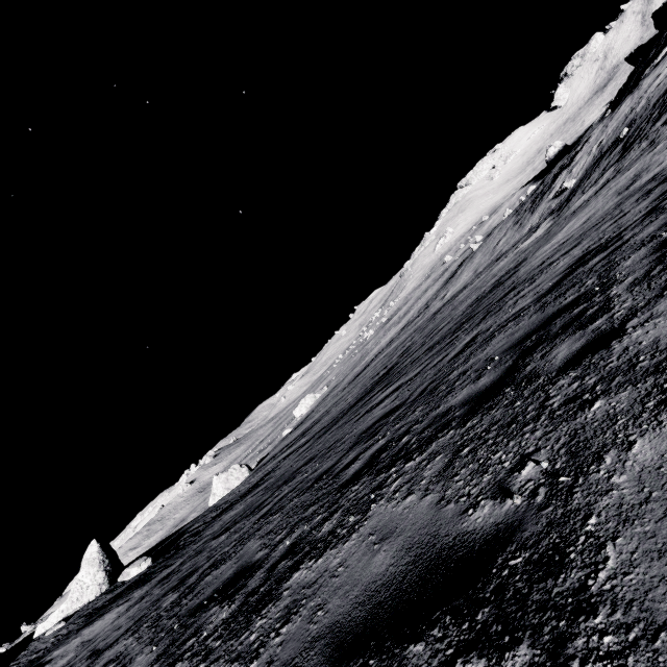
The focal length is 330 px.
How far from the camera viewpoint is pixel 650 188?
937 cm

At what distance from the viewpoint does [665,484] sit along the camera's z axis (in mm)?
1303

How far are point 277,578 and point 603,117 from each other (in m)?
56.1

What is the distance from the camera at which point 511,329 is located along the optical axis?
5852mm

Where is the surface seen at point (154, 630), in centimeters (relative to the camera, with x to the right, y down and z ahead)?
(-298, 494, 555)

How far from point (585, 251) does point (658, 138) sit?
13.0 metres

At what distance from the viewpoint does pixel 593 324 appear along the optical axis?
3.31 meters

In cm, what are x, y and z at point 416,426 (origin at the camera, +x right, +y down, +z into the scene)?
(118, 133, 474)

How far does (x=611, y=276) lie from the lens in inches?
171

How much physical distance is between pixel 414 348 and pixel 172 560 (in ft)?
45.9

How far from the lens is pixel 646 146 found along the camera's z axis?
15367mm

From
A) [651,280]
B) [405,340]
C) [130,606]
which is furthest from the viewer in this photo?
[405,340]

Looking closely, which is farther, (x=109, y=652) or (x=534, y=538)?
(x=109, y=652)

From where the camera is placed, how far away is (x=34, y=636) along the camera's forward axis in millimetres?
14000

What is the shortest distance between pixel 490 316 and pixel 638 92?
3066 cm

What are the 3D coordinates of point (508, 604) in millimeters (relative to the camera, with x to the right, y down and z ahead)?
(706, 1099, 1350)

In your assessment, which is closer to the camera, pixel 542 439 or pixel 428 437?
pixel 542 439

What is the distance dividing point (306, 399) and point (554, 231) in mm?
58326

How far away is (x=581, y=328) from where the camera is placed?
346 cm

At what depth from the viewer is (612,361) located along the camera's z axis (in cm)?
240

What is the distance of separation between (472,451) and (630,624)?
1.75 metres

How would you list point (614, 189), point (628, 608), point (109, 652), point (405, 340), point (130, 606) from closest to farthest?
point (628, 608) → point (109, 652) → point (130, 606) → point (614, 189) → point (405, 340)
